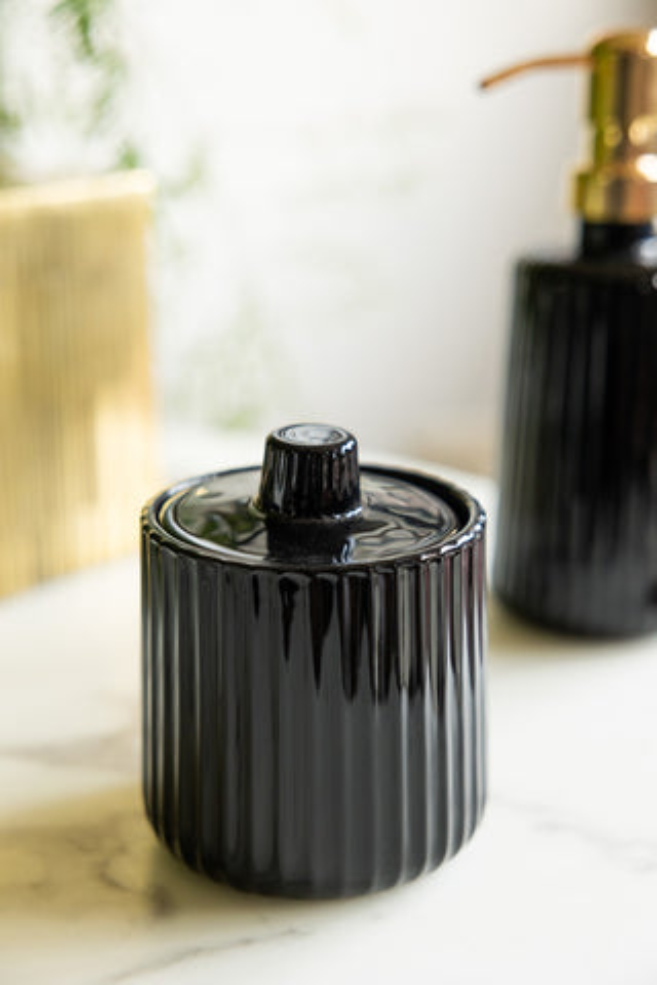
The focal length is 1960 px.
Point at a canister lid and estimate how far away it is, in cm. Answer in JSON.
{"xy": [313, 507], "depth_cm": 49.9}
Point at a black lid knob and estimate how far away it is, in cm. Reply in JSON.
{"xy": [311, 475], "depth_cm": 49.7}
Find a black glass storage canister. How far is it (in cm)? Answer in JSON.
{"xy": [315, 667], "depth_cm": 48.2}
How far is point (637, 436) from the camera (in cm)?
64.7
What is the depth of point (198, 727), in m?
0.50
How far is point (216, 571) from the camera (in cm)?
48.1
